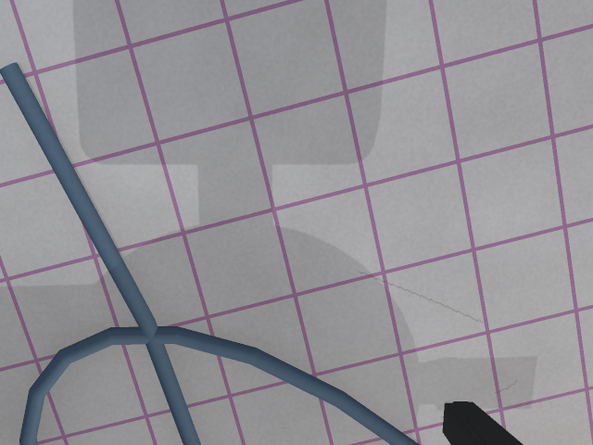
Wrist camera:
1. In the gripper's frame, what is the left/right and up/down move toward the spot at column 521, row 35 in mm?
Right 57 mm, up 71 mm.
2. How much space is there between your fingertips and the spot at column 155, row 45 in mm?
72 mm.
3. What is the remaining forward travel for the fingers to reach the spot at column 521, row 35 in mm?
17 mm.
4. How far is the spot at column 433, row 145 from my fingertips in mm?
68 mm.
